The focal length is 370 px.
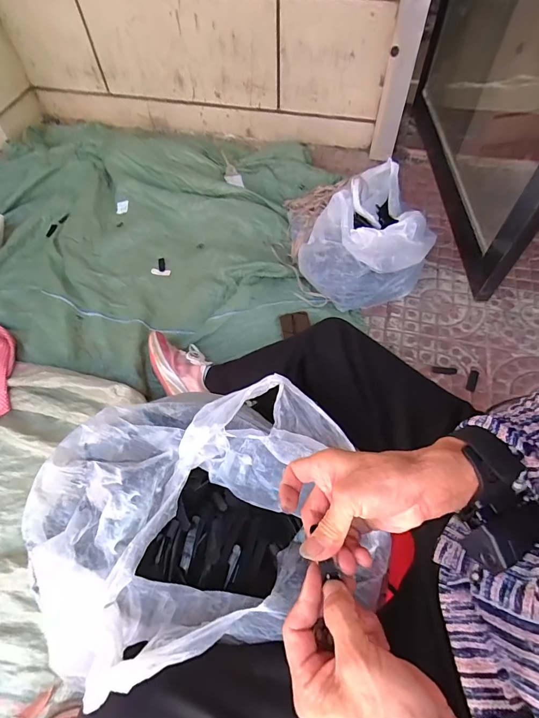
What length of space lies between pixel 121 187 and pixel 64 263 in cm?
33.0

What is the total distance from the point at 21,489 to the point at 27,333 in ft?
1.378

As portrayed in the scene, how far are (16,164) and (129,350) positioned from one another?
3.102 feet

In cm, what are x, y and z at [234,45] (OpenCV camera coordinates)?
(-10.8, -96.1, 113.6)

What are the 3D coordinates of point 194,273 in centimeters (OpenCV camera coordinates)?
(-21.9, -24.7, 107.6)

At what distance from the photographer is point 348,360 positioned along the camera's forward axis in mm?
572

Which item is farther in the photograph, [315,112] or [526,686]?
[315,112]

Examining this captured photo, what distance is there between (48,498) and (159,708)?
0.248m

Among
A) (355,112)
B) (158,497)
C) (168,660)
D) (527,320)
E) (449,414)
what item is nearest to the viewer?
(168,660)

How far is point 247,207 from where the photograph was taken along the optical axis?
1147 millimetres

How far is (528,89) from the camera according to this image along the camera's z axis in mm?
1748

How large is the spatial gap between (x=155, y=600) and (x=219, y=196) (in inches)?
43.30

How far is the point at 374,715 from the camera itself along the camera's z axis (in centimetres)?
20.6

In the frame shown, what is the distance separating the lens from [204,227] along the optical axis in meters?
1.163

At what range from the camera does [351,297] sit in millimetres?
970

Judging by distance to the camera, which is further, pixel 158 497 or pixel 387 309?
pixel 387 309

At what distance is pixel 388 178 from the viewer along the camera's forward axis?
1090 millimetres

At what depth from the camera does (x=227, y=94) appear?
51.01 inches

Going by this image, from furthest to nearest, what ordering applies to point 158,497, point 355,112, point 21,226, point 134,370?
point 355,112 > point 21,226 > point 134,370 > point 158,497

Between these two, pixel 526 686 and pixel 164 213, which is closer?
pixel 526 686

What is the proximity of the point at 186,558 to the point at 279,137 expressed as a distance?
147.7 cm

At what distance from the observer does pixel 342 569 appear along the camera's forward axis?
0.881 feet

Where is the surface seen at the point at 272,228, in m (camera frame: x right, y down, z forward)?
(0.011, -0.402, 1.144)
